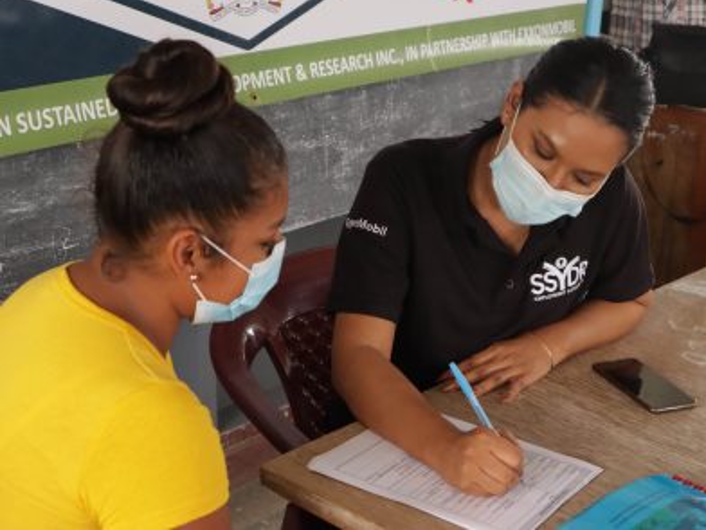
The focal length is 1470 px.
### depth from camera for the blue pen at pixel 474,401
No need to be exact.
5 ft

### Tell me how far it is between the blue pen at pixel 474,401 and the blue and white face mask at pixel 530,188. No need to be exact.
1 ft

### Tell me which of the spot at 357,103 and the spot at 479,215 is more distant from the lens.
The spot at 357,103

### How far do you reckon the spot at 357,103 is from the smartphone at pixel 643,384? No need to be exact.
3 ft

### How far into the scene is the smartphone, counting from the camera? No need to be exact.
6 ft

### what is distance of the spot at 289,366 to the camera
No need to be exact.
6 ft

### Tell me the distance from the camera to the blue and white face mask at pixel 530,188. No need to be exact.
6 ft

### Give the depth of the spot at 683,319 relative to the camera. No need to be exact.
6 ft

